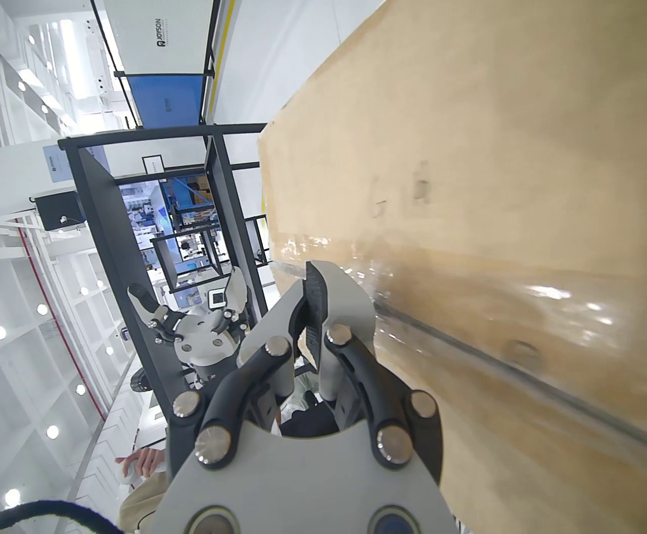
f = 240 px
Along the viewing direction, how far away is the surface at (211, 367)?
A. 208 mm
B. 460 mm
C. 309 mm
C
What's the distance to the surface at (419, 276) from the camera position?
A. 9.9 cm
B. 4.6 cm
A
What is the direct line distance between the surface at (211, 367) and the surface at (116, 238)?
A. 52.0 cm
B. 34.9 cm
A
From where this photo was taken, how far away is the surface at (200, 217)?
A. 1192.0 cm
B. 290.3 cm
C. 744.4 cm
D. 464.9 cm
B
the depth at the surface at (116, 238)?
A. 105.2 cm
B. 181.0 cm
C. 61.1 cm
C
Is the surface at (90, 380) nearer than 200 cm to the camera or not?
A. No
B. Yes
A
